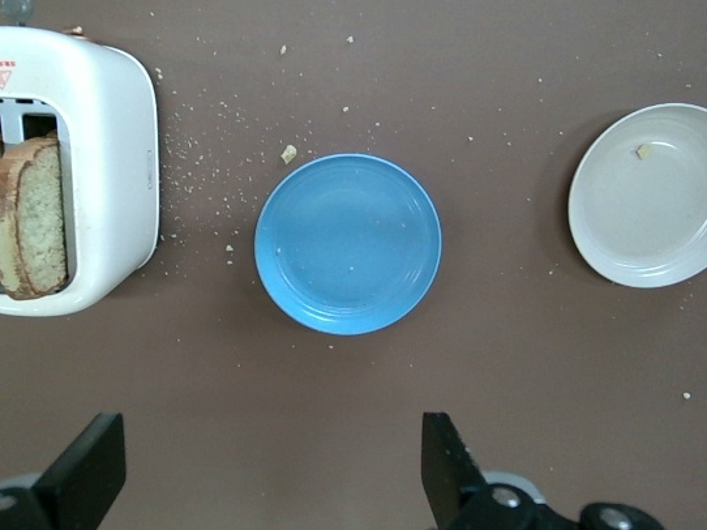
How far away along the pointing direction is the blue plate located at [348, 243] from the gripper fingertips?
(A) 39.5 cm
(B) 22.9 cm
(A) 39.5 cm
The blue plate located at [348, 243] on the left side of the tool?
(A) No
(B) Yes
(A) No
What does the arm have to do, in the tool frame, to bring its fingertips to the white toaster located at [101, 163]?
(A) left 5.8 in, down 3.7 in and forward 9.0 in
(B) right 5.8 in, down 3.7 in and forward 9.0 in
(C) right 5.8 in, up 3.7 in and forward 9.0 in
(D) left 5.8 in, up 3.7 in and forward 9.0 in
(D) left 5.8 in, up 3.7 in and forward 9.0 in
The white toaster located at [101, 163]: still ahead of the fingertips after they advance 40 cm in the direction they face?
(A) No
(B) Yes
(A) No
